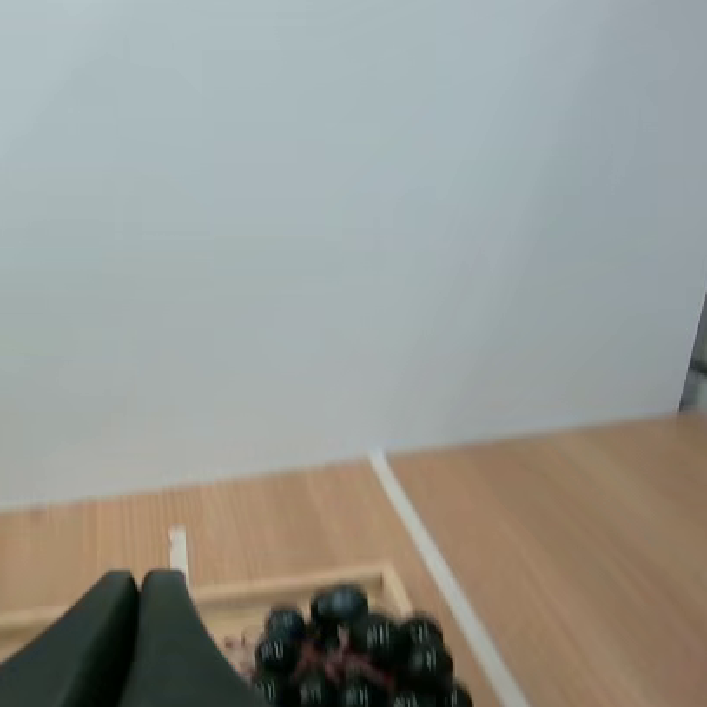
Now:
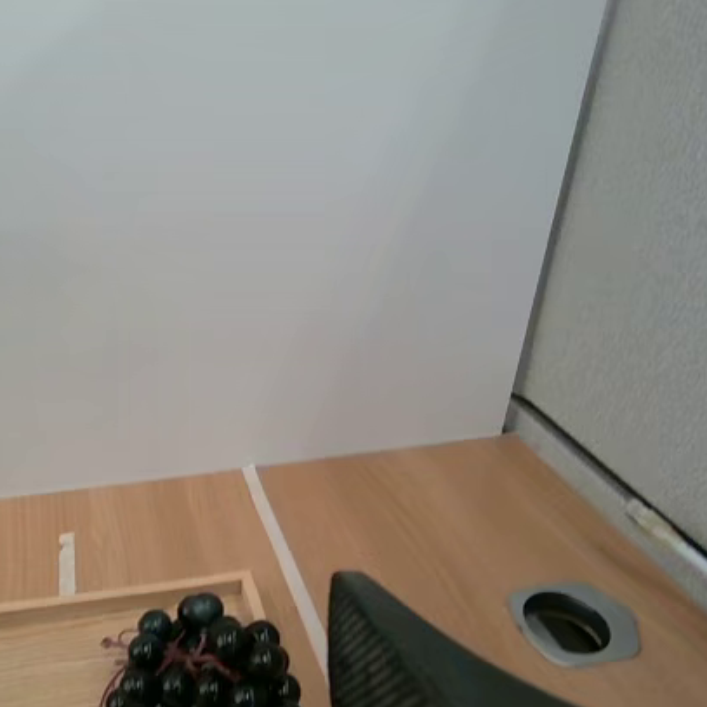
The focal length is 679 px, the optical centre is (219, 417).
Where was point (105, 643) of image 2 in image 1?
[226, 642]
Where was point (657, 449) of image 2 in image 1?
out of view
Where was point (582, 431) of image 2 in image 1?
out of view
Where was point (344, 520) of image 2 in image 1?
[496, 508]
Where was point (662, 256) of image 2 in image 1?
out of view
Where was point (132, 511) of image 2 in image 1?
[249, 504]
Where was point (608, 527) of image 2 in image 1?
out of view
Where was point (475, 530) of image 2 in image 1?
[663, 518]
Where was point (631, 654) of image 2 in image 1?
out of view
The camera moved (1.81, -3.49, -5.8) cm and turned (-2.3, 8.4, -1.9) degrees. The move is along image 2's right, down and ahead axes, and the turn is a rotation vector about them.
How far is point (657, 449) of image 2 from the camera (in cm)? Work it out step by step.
In image 1: out of view, so can't triangulate
Depth by eye ≈ 50.3 cm
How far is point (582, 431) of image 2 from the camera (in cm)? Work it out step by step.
In image 1: out of view, so can't triangulate
Depth by eye ≈ 57.6 cm
